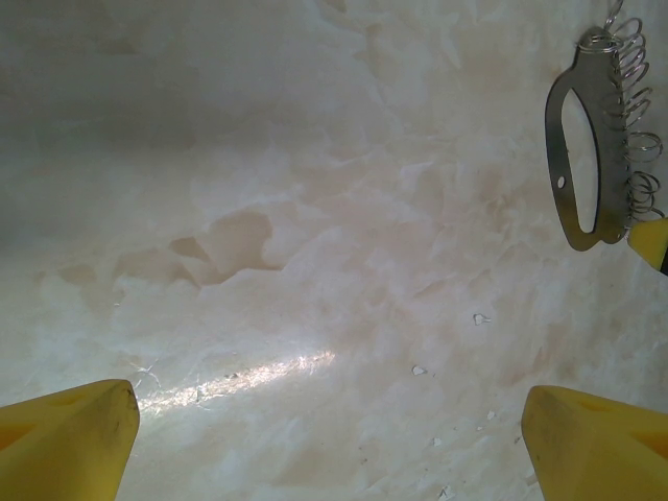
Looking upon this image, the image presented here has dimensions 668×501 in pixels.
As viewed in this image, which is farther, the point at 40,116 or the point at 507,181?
the point at 507,181

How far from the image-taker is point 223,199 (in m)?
0.159

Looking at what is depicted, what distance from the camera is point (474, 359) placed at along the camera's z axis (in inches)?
9.88

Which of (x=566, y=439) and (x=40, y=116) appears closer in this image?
(x=566, y=439)

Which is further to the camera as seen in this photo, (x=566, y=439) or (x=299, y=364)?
(x=299, y=364)

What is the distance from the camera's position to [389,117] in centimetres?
19.0

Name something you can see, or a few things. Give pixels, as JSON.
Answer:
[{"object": "keyring", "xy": [553, 168]}]

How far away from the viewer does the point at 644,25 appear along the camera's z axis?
0.282 m

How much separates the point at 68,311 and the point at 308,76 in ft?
0.411

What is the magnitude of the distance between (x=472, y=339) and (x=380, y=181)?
119 millimetres

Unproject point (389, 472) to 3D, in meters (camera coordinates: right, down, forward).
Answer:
(0.035, 0.123, 0.230)

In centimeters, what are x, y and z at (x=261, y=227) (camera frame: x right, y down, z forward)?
(-2.7, -1.1, 16.8)

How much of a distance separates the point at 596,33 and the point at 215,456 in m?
0.326

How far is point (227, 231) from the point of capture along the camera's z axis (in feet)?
0.528

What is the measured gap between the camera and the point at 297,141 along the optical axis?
0.170m

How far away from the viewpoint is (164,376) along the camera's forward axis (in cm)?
15.8

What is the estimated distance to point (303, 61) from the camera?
0.165m

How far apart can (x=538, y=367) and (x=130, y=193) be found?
0.921 ft
